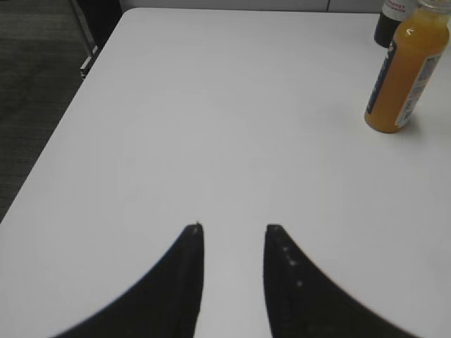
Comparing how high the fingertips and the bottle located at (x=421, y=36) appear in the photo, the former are lower.
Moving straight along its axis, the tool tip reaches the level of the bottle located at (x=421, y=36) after 0.285 m.
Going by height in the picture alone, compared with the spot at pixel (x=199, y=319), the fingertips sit higher.
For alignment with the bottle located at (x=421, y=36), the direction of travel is right.
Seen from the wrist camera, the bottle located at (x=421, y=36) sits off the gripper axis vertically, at 0.065 m up.
